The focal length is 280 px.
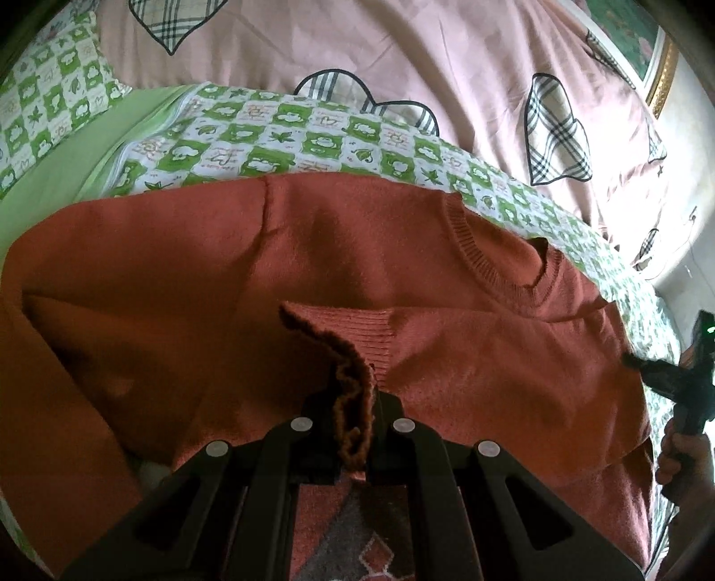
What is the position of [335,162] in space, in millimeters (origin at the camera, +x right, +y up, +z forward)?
(-16, 134, 243)

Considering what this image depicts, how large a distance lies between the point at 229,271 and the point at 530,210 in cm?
41.0

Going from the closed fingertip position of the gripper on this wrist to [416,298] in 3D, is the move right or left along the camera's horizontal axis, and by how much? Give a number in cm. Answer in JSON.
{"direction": "right", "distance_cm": 4.4}

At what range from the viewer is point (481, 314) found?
0.200 meters

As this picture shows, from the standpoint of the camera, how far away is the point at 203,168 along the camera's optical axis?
0.192m

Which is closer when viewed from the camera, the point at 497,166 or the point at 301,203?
the point at 301,203

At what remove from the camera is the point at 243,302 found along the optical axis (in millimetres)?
147

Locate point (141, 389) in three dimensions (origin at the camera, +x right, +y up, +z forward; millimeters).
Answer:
(-110, -46, 108)

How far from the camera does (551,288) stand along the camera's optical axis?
26.0cm

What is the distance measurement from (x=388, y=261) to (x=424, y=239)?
0.156 ft

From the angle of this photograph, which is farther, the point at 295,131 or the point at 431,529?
the point at 295,131

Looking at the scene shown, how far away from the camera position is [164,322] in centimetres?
12.9

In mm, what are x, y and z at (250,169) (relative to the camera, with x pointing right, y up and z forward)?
(-87, 113, 208)

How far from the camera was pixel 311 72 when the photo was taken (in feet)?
0.868

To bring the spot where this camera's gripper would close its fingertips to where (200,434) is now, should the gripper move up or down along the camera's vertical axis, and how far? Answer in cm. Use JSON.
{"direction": "down", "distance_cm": 2.8}

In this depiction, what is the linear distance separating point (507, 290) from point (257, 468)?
0.245m

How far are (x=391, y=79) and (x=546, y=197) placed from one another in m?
0.346

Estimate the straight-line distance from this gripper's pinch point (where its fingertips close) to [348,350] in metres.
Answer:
0.024

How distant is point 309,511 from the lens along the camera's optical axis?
103 millimetres

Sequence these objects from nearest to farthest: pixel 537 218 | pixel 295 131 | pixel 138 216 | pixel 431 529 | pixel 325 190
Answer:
pixel 431 529, pixel 138 216, pixel 325 190, pixel 295 131, pixel 537 218

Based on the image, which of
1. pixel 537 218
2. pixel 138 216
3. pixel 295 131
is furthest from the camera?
pixel 537 218

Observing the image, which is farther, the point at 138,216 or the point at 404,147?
the point at 404,147

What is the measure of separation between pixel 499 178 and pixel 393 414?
39.4 cm

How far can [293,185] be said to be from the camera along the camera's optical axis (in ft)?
0.633

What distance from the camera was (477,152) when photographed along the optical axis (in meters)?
0.348

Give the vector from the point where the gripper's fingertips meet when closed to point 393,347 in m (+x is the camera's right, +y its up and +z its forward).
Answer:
(0.023, 0.009, 0.024)

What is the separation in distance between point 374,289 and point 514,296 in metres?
0.150
